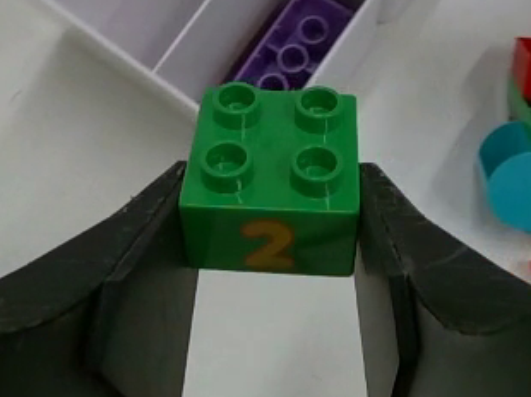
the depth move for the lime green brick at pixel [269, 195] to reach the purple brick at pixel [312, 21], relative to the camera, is farther
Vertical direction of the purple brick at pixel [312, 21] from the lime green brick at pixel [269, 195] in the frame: up
